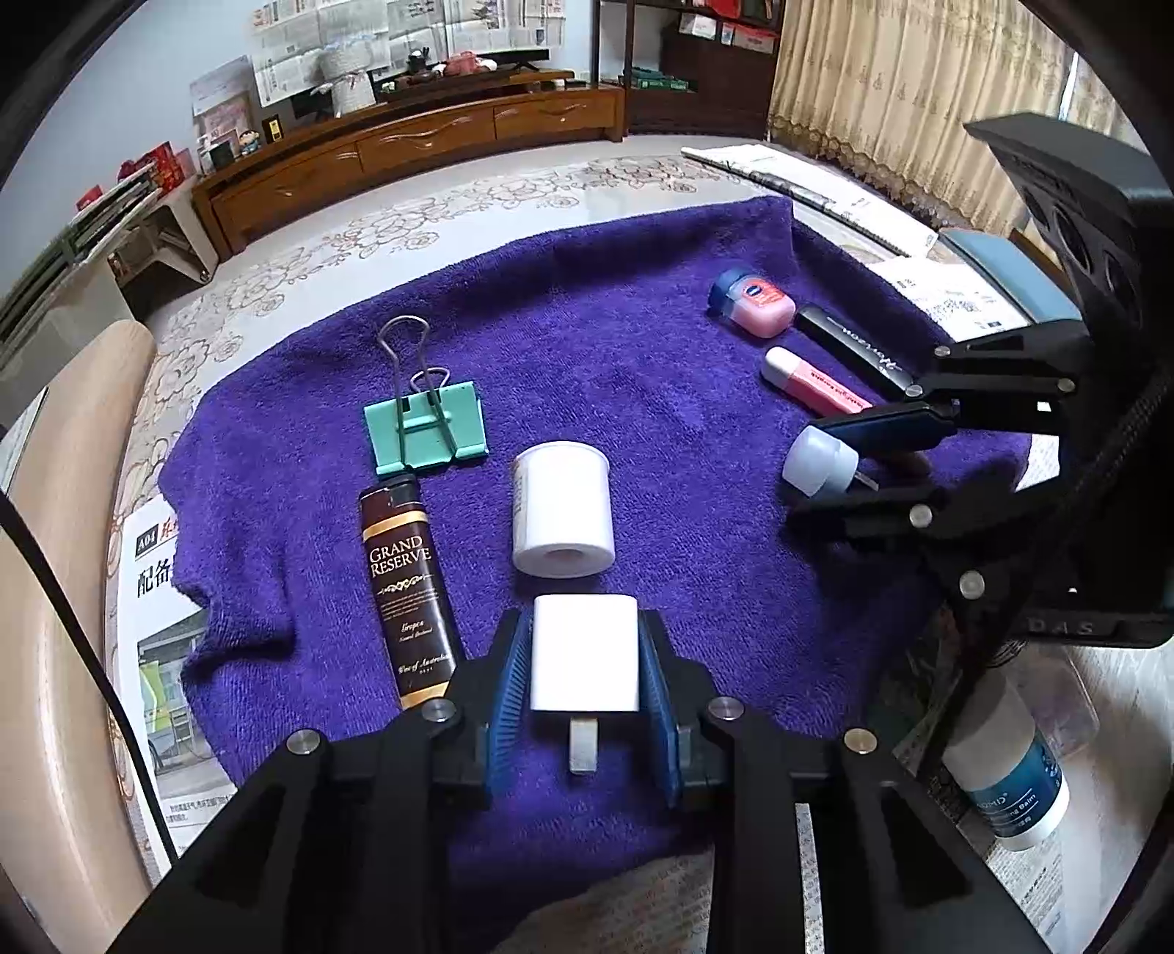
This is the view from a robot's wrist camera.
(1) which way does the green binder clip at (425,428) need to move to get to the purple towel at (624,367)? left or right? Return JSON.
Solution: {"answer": "right"}
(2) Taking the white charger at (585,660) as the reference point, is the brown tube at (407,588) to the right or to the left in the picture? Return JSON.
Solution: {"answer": "left"}
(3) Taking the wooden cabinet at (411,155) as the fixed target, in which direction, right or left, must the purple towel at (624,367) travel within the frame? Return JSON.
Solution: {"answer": "left"}
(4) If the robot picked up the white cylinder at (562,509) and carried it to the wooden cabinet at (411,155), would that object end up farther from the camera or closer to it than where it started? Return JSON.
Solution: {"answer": "farther"}
